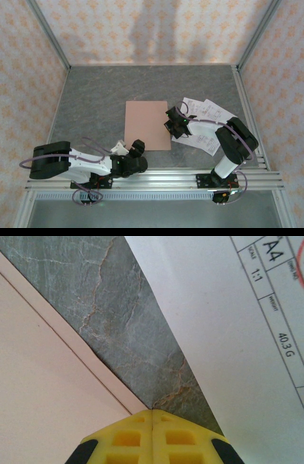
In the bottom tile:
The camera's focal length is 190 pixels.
Prompt: Camera distance of the spot at (205,378)? Roughly is fine. Answer in a sentence.
Response: From the lens, the spot at (205,378) is about 7 centimetres away.

Prompt: What's the camera depth reading for the spot at (141,317)? Roughly is fine. Answer in a sentence.
Response: The spot at (141,317) lies at roughly 8 centimetres from the camera.

Prompt: So how far away from us is the sheet near (228,331) in this picture? Roughly is fine. Answer in a sentence.
Response: Measured from the camera, the sheet near (228,331) is 6 centimetres away.

Prompt: Find the distance between the spot at (262,321) and the camera. Roughly is fine. Answer in a sentence.
Response: From the lens, the spot at (262,321) is about 6 centimetres away.

Prompt: From where this photo was taken, how far away is the spot at (184,310)? Roughly is fine. Tell me briefly.
Response: The spot at (184,310) sits 7 centimetres from the camera.

Prompt: Is the spot at (51,298) further back in the scene than the spot at (183,438)? Write 1 for yes and 0 for no.
Response: 1

Prompt: How far away does the spot at (145,418) sit from the point where this was shot? Roughly is fine. Tell me briefly.
Response: The depth at the spot at (145,418) is 8 centimetres.

